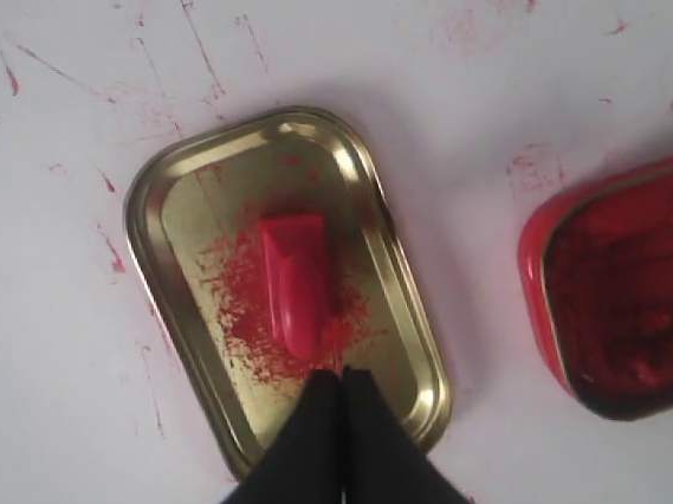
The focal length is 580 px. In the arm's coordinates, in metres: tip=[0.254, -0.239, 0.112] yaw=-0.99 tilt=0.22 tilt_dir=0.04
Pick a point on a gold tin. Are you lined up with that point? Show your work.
Gold tin: pixel (204, 192)
Spot straight below the gripper: (320, 347)
Error right in the picture: about -0.036 m
Error up in the picture: about 0.039 m
Picture right, in the arm's axes = (cos(yaw), sin(yaw)) = (cos(-0.99), sin(-0.99)) = (0.549, -0.836)
Picture up, in the arm's axes = (-sin(yaw), cos(yaw)) = (0.836, 0.549)
Move = error right * picture right + error up * picture up = -0.036 * (0.549, -0.836) + 0.039 * (0.836, 0.549) = (0.013, 0.052) m
New position = tip + move = (0.254, -0.239) + (0.013, 0.052) = (0.267, -0.187) m
Length of the move = sqrt(0.013^2 + 0.052^2) = 0.054 m
Lined up (within 0.02 m)? 0.054 >= 0.02, so no
